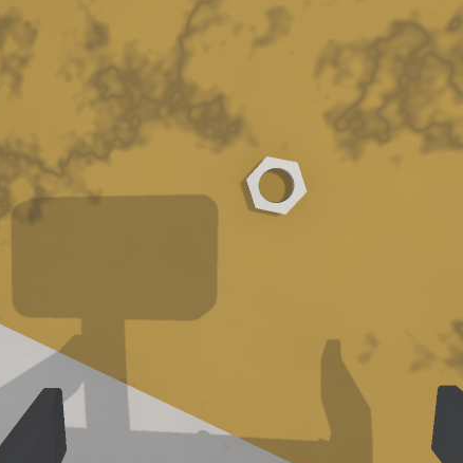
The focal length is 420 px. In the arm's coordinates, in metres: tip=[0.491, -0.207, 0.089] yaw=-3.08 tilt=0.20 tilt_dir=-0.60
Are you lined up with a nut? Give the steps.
Nut: at (295, 193)
Where the gripper would land: (254, 325)
Offset right in the image: about 0.014 m
Offset up in the image: about 0.052 m
Image right, in the arm's axes = (cos(yaw), sin(yaw)) = (cos(-3.08), sin(-3.08)) = (-0.998, -0.062)
Image up, in the arm's axes = (-sin(yaw), cos(yaw)) = (0.062, -0.998)
Move = offset right * image right + offset up * image up = 0.014 * (-0.998, -0.062) + 0.052 * (0.062, -0.998) = (-0.011, -0.053) m
Goal = tip + move = (0.491, -0.207) + (-0.011, -0.053) = (0.480, -0.260) m
Distance to move = sqrt((-0.011)^2 + (-0.053)^2) = 0.054 m
Lined up (within 0.02 m)? 0.054 >= 0.02, so no
